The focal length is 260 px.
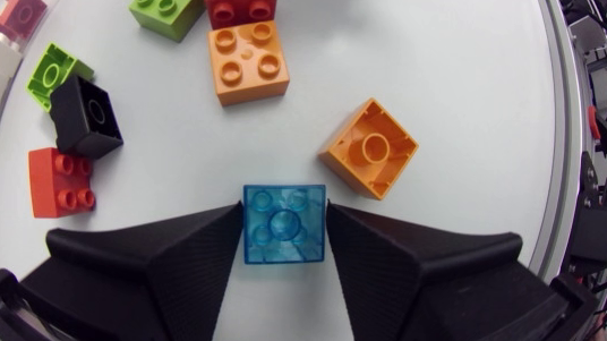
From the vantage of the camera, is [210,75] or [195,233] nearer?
[195,233]

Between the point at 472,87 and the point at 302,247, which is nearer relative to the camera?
the point at 302,247

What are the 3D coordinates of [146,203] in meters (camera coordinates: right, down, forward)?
(-0.075, 0.018, 0.107)

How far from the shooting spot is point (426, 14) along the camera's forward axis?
0.455 ft

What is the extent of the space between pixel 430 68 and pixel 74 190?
207 millimetres

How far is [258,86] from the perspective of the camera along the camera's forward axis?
0.10 meters

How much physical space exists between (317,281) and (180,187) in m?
0.08

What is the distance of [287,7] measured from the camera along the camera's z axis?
0.12 m

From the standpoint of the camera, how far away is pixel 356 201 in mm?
126

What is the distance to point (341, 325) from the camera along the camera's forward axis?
12.4cm

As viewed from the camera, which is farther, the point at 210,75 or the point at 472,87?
the point at 472,87

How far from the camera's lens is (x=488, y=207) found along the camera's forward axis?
0.476 feet

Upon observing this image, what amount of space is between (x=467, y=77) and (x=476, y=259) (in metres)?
0.15

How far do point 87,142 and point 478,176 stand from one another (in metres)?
0.22

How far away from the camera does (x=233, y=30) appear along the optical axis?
96mm

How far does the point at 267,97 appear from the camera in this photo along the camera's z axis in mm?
118

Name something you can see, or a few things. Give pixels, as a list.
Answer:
- clear blue brick (284, 226)

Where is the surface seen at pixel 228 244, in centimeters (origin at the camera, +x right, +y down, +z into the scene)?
(-2.7, 2.7, 8.8)
